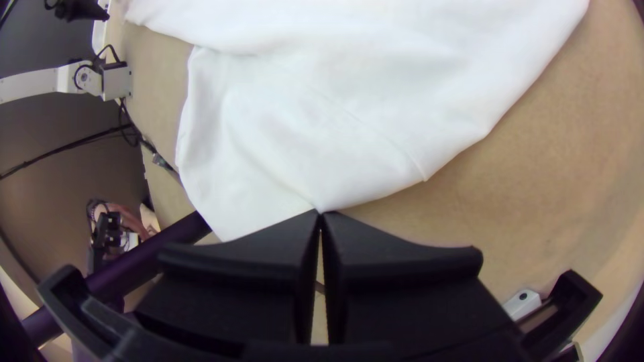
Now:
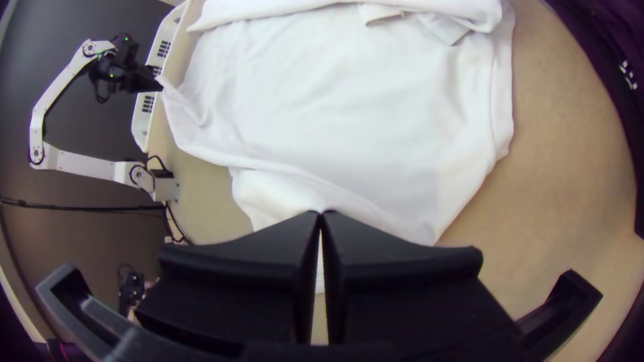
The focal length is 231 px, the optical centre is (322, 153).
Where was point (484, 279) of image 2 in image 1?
[578, 164]
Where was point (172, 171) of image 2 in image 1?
[125, 60]
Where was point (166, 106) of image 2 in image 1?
out of view
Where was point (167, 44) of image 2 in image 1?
out of view
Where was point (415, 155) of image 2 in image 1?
out of view
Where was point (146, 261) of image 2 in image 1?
[127, 189]
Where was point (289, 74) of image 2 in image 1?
out of view
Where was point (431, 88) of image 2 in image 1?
out of view
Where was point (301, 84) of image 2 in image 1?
out of view
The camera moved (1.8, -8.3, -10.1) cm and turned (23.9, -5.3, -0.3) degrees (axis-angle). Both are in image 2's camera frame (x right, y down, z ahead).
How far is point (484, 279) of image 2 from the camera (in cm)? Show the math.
In image 1: (578, 164)
Lens distortion: too large to triangulate
Depth ≈ 15.0 cm
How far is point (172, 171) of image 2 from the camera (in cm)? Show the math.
In image 1: (125, 60)
Lens distortion: too large to triangulate
Depth ≈ 47.4 cm
